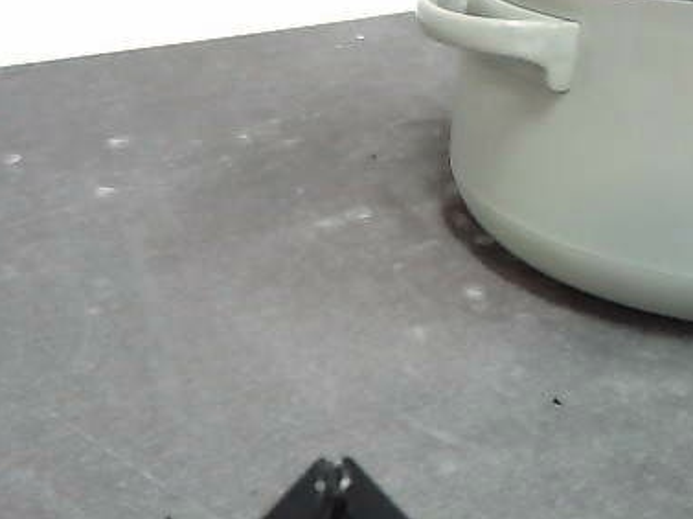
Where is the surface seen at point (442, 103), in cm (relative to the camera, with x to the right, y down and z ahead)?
(6.5, -10.6, 58.0)

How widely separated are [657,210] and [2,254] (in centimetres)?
30.7

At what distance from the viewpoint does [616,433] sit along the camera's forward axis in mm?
295

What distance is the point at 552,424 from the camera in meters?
0.300

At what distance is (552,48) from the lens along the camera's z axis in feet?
0.990

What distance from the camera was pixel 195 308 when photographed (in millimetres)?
372

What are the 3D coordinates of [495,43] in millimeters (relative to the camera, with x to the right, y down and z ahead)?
(52, -76, 302)

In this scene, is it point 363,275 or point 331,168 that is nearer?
point 363,275

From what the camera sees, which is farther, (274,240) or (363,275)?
(274,240)

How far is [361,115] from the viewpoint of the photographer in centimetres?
56.9

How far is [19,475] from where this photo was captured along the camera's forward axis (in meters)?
0.285

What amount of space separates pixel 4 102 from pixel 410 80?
0.970 feet

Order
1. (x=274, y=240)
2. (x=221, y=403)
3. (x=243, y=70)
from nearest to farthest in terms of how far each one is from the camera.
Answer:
1. (x=221, y=403)
2. (x=274, y=240)
3. (x=243, y=70)

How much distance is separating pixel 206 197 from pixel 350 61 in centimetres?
24.6

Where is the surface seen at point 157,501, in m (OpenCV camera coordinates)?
(-0.063, 0.081, 0.273)

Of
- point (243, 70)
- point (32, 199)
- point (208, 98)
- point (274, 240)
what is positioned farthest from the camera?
point (243, 70)

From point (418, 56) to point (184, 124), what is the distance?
210mm

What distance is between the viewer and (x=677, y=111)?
0.290m

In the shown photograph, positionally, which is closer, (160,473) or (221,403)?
(160,473)

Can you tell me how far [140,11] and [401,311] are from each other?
46.3 cm

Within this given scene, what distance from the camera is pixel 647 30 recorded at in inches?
11.21

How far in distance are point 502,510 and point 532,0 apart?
0.598 feet

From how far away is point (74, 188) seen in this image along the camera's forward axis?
0.484 meters
